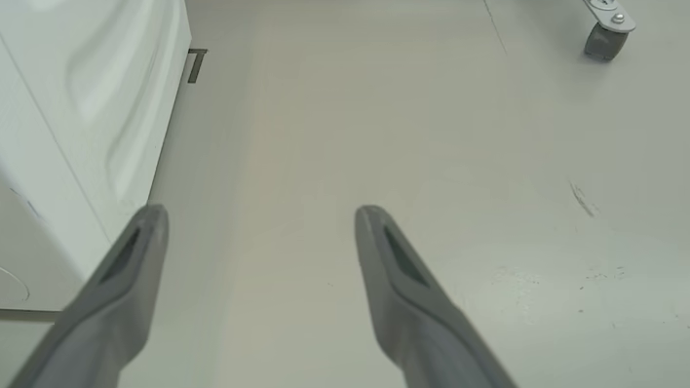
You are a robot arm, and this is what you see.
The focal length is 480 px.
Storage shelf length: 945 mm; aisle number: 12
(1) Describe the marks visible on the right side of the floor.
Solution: Dark scuffs and small specks
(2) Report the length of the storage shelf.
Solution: 945 mm
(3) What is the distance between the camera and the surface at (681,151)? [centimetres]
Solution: About 64.8 cm
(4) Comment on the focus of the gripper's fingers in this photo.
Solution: The gripper's fingers look slightly blurry.
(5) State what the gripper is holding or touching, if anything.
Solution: The gripper is open and isn't holding anything.
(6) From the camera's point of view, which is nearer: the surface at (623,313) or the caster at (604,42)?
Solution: The surface at (623,313)
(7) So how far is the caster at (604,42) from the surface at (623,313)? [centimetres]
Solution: About 43.8 cm
